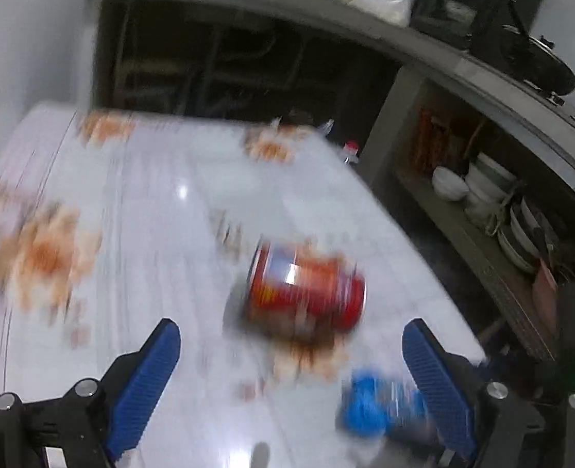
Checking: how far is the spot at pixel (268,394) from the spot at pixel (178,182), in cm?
approx. 27.2cm

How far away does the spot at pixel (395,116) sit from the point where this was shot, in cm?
approx. 95.3cm

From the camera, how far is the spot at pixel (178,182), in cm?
approx. 37.5cm

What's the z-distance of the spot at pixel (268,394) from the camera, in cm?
approx. 21.6cm

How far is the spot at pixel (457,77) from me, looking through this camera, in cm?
approx. 66.3cm

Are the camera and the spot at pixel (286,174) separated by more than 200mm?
yes

